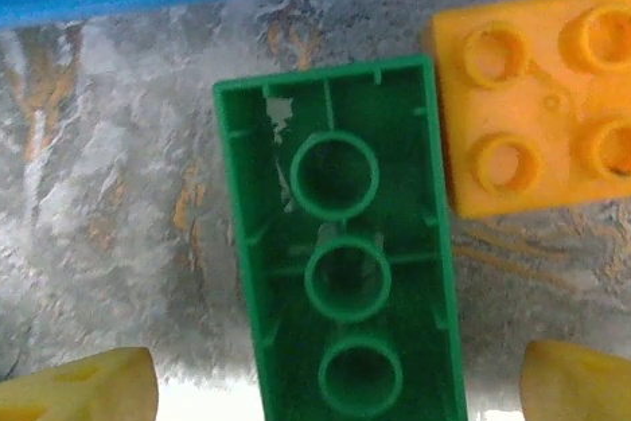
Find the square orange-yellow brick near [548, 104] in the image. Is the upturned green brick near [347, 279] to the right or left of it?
Left
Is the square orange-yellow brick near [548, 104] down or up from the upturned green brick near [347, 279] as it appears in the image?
Up
